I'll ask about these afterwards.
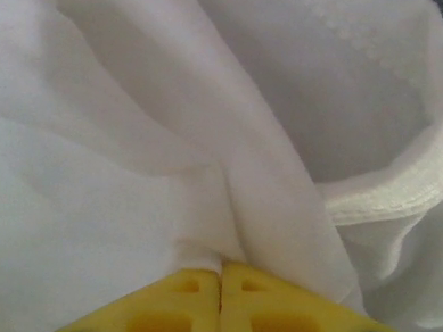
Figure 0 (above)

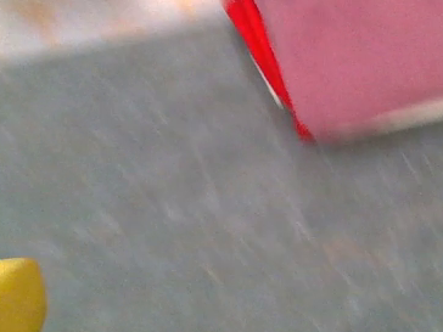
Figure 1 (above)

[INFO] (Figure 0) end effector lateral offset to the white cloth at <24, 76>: left 4.4 cm
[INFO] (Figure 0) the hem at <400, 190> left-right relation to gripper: right
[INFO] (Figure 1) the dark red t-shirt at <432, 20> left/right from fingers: right 10.4 cm
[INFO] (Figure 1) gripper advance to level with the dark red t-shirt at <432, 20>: 24.4 cm
